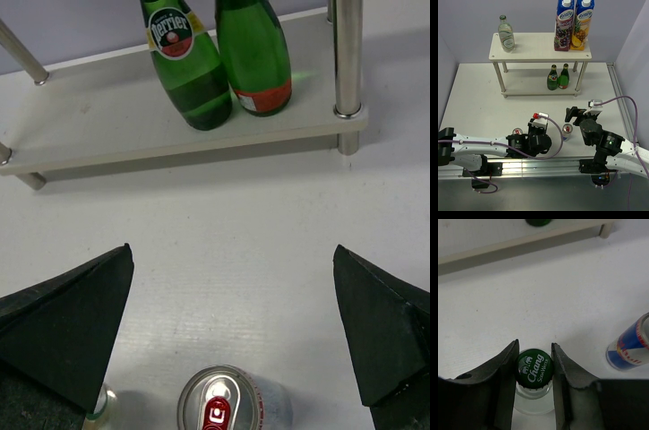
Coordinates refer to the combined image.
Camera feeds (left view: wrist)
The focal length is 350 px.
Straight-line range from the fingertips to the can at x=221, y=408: 108 mm.
